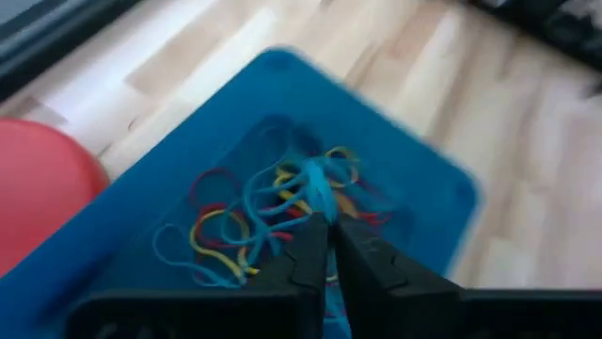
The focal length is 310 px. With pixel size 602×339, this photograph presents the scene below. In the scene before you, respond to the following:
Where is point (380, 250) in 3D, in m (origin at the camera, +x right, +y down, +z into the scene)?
(0.019, 0.019, 0.075)

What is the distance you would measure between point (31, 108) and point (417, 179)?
1.125ft

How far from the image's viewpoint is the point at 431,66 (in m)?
0.372

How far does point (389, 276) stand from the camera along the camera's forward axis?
6.2cm

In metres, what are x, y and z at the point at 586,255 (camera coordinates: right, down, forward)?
(0.279, 0.082, 0.297)

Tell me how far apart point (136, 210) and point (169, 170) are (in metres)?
0.038

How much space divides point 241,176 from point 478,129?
0.268 m

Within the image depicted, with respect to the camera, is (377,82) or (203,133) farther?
(377,82)

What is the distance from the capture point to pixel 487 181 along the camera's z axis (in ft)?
1.031

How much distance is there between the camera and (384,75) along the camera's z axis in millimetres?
353

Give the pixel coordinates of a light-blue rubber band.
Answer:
(306,184)

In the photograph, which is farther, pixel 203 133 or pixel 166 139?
pixel 203 133

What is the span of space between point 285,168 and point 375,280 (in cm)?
21.9

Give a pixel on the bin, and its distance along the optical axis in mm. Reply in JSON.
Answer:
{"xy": [413, 179], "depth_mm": 266}

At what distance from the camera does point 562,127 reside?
36.5 cm

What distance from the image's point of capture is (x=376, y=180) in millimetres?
289

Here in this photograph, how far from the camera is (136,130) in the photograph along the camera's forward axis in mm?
273

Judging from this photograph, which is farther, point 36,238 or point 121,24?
point 121,24

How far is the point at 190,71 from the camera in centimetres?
31.1
